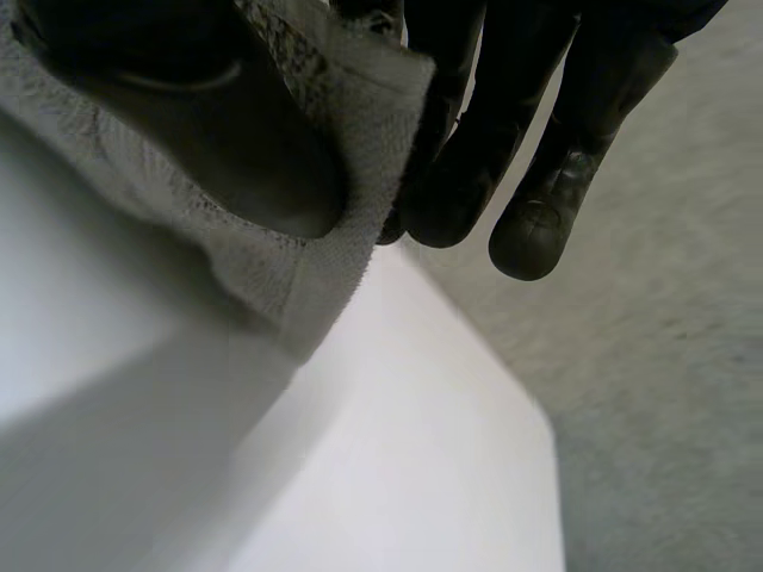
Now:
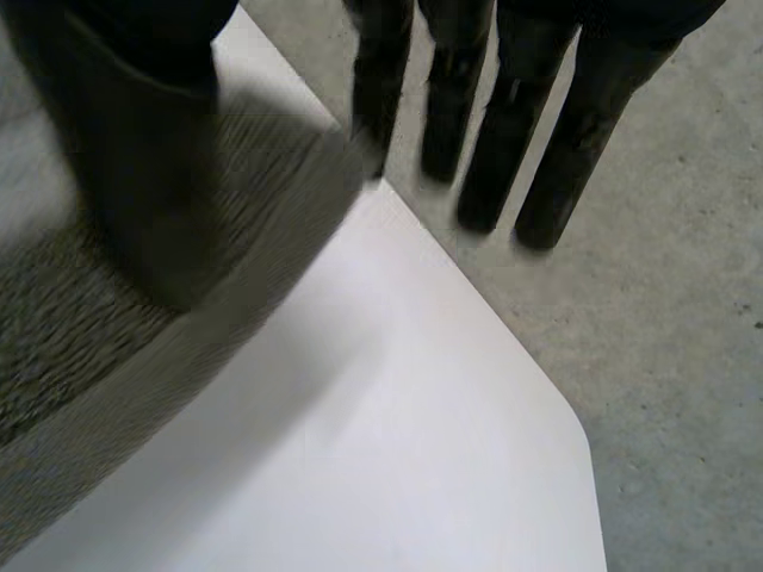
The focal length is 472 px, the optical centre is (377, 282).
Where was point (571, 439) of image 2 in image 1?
[538, 430]
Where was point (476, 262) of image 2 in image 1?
[459, 288]
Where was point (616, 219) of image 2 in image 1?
[569, 253]
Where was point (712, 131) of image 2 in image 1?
[637, 186]
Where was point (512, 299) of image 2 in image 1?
[489, 318]
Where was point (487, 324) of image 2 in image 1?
[468, 338]
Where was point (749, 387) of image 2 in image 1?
[678, 386]
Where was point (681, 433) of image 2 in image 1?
[629, 425]
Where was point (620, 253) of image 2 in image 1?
[573, 280]
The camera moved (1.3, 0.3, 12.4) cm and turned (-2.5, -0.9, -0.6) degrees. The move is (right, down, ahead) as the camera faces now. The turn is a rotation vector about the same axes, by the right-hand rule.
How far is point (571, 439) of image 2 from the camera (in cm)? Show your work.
Same point in image 1: (538, 430)
Lens distortion: small
Corrected for the turn = (538, 430) rotated by (2.5, 0.9, 0.6) degrees = (543, 410)
Shift in y = 410 - 439 = -29 px
Pixels from centre = 410 - 282 = 128 px
Depth = (focal length × move down - pixels from centre × move ahead) / shift = (472 × 0.3 - 128 × 12.4) / (-29) = (141.6 - 1587.2) / (-29) = -1445.6 / (-29) = 49.8 cm
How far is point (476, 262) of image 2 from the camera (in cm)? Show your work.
Same point in image 1: (459, 288)
Lens distortion: small
Corrected for the turn = (459, 288) rotated by (2.5, 0.9, 0.6) degrees = (467, 268)
Shift in x = 467 - 476 = -9 px, too small to triangulate
Depth by eye ≈ 55.8 cm
